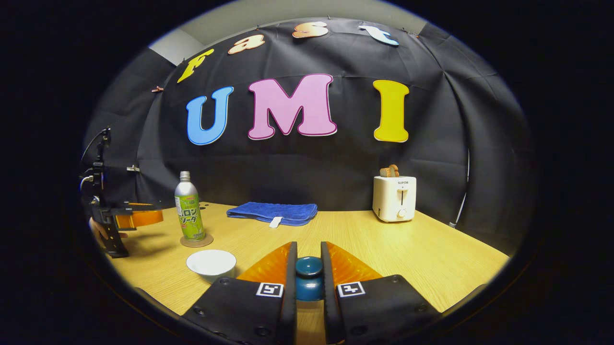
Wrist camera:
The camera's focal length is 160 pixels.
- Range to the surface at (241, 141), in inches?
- Approximately 25.1 inches.
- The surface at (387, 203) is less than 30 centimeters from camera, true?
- No.
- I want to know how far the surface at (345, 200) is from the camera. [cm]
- Approximately 66.3 centimeters.
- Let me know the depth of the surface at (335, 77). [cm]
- Approximately 52.0 centimeters.
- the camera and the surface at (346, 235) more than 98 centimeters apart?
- No.
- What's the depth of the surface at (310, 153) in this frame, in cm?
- Approximately 62.6 centimeters.
